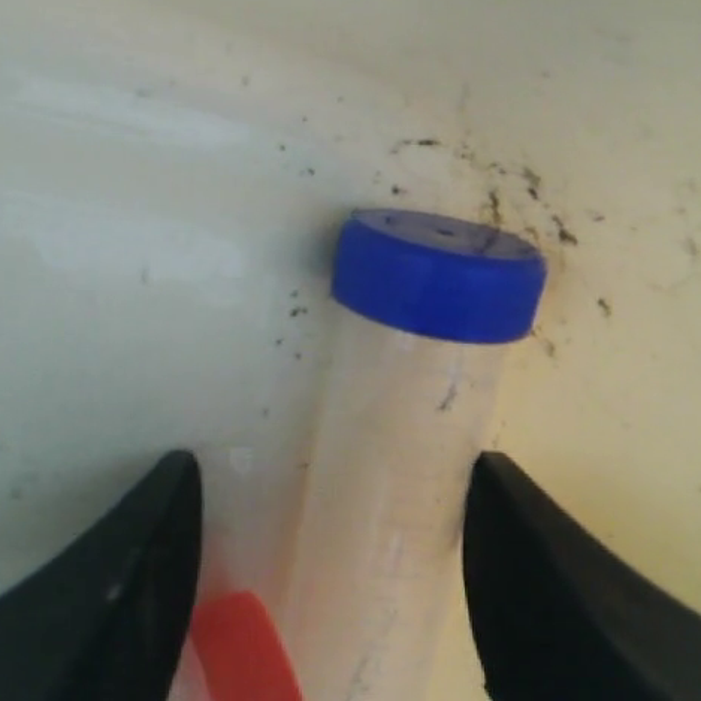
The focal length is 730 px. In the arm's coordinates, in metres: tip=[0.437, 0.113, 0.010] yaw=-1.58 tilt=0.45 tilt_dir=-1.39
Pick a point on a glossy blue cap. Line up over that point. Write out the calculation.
Glossy blue cap: at (434, 275)
Going straight down, the gripper lands at: (296, 464)
Gap right in the image ≈ 0.013 m
Gap up in the image ≈ 0.039 m
Image right, in the arm's axes = (cos(yaw), sin(yaw)) = (cos(-1.58), sin(-1.58)) = (-0.009, -1.000)
Image up, in the arm's axes = (-sin(yaw), cos(yaw)) = (1.000, -0.009)
Move = gap right · image right + gap up · image up = 0.013 · (-0.009, -1.000) + 0.039 · (1.000, -0.009) = (0.039, -0.013) m
New position = tip + move = (0.437, 0.113) + (0.039, -0.013) = (0.476, 0.100) m
Distance to move = √(0.039² + (-0.013)²) = 0.041 m
Lined up to begin with (within 0.02 m)? 0.041 ≥ 0.02, so no
